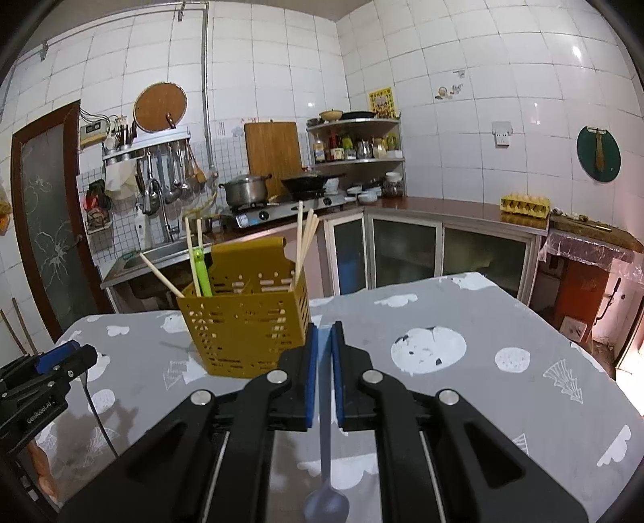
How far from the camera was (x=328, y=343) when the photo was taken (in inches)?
4.49

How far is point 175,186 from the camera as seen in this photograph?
127.1 centimetres

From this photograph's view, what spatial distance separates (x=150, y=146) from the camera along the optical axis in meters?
1.088

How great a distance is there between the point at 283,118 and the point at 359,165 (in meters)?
0.757

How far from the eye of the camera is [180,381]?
0.933ft

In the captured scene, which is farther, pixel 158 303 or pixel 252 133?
pixel 252 133

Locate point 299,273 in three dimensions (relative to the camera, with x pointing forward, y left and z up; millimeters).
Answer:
(291, 28, -11)

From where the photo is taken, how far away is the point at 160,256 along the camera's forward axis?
1030 millimetres

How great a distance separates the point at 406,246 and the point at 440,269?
260 mm

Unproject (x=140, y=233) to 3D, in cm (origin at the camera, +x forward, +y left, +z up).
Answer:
(119.3, 109.9, 18.5)

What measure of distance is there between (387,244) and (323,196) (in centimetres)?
50.7

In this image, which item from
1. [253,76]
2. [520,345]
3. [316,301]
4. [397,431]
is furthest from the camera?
[253,76]

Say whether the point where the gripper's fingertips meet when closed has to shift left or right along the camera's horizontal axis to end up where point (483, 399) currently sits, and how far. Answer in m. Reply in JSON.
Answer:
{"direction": "right", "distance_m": 0.181}

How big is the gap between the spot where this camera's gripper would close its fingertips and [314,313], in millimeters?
299

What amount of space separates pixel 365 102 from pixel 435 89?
70.6cm

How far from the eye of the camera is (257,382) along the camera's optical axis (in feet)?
0.245

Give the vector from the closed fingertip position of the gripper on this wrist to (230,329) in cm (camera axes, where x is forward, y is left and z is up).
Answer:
(14.1, 11.0, -4.0)

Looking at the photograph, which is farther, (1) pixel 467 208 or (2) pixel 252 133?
(2) pixel 252 133

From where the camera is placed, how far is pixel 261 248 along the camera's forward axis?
31.3 centimetres

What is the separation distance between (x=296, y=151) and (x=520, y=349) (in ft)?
6.171

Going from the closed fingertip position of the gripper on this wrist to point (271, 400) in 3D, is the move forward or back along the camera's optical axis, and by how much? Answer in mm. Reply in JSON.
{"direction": "back", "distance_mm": 60}

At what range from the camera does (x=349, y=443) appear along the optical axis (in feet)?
0.649

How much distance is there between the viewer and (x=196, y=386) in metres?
0.279

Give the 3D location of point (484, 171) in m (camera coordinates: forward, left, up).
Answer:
(1.316, -1.080, 0.619)

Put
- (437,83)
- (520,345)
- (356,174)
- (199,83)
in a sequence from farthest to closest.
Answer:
1. (356,174)
2. (437,83)
3. (199,83)
4. (520,345)

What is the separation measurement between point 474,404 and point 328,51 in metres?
2.659

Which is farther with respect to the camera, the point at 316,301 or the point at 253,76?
the point at 253,76
